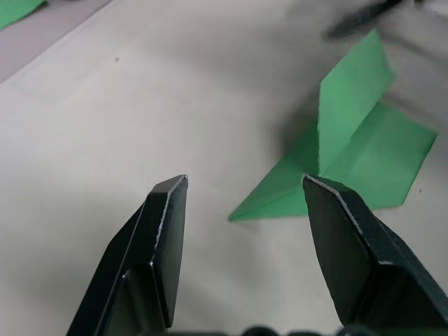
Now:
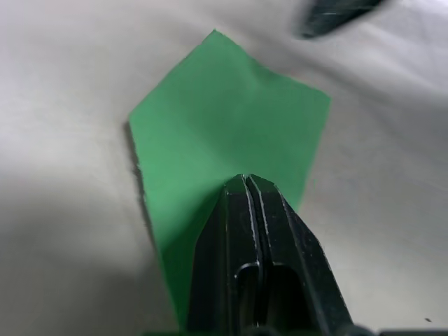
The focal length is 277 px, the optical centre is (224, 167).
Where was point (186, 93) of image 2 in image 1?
[277, 78]
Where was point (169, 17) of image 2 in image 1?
[260, 36]
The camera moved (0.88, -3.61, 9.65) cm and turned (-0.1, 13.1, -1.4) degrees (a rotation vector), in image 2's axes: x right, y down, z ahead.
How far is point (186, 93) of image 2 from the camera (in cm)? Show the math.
Same point in image 1: (277, 78)
Lens distortion: small
With the camera's turn undone = (277, 78) rotated by (0.1, -13.1, 1.4) degrees = (215, 80)
Disparity in x = 215 - 186 = 29 px
Pixels from centre = 215 - 224 = -9 px
Depth = (focal length · move right - pixels from centre · move ahead) / disparity = (277 · 0.88 - (-9) · 9.65) / 29 = (243.76 - (-86.85)) / 29 = 330.61 / 29 = 11.4 cm
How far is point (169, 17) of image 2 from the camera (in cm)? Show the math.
Same point in image 1: (260, 36)
Lens distortion: small
With the camera's turn undone = (260, 36) rotated by (0.1, -13.1, 1.4) degrees = (200, 36)
Disparity in x = 200 - 169 = 31 px
Pixels from centre = 200 - 224 = -24 px
Depth = (focal length · move right - pixels from centre · move ahead) / disparity = (277 · 0.88 - (-24) · 9.65) / 31 = (243.76 - (-231.6)) / 31 = 475.36 / 31 = 15.3 cm
